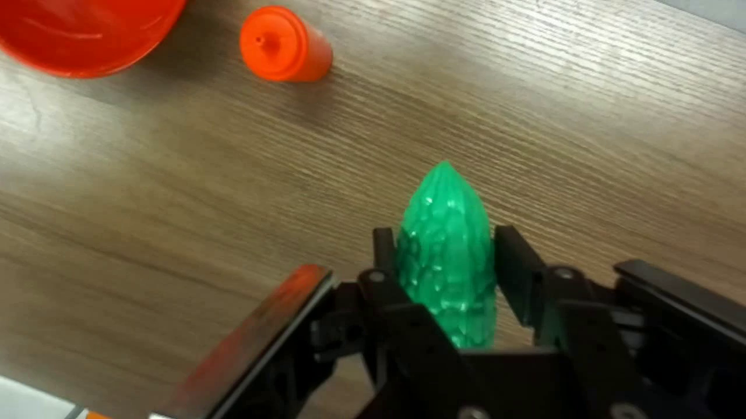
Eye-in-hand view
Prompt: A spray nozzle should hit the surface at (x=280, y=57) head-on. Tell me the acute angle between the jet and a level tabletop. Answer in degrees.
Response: 72°.

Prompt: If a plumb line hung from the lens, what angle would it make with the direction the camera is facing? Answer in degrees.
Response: 14°.

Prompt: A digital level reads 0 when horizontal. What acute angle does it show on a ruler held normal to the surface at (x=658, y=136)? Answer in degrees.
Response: 90°.

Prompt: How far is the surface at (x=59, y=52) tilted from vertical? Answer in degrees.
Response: 33°.

